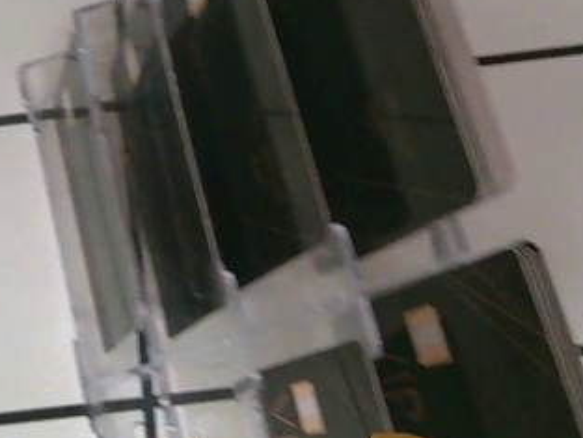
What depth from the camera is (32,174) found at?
0.248 m

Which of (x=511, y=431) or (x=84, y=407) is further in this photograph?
(x=84, y=407)

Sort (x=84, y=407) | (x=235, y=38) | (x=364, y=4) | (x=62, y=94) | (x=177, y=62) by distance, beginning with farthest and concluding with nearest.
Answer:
(x=62, y=94)
(x=84, y=407)
(x=177, y=62)
(x=235, y=38)
(x=364, y=4)

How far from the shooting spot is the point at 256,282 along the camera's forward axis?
0.576 ft

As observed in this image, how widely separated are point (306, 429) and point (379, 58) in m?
0.082

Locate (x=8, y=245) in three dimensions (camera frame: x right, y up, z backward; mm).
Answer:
(-95, -9, -243)

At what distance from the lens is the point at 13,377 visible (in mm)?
234

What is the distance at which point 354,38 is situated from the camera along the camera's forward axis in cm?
15.1

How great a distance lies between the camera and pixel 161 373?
0.234 metres

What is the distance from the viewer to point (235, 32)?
0.556 ft

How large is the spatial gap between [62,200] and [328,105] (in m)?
0.124

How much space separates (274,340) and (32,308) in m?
0.105

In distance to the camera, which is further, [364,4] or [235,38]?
[235,38]

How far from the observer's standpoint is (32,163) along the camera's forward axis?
24.9 cm

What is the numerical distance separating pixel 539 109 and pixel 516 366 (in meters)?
0.142

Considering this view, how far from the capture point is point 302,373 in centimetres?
16.4

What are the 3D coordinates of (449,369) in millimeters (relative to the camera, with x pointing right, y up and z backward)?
(31, -29, -144)

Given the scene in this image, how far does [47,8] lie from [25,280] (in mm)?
98

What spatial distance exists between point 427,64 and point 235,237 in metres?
0.065

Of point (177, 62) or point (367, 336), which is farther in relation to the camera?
point (177, 62)

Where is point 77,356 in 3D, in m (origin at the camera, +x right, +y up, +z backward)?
(-0.069, -0.044, -0.235)

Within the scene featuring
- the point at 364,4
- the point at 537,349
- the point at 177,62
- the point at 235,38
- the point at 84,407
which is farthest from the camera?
the point at 84,407

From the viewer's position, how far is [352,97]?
0.153m
